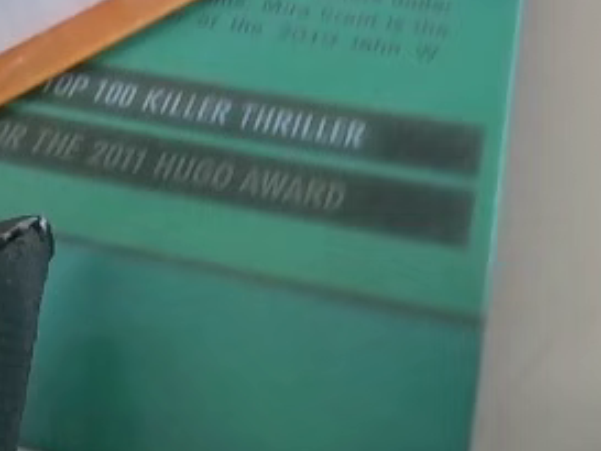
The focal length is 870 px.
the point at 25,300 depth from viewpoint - 9.3 cm
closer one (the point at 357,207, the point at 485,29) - the point at 357,207
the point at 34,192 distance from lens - 12.6 cm
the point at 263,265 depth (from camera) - 11.7 cm
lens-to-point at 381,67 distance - 14.2 cm
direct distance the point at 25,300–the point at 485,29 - 9.2 cm
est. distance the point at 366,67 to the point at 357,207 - 3.0 cm
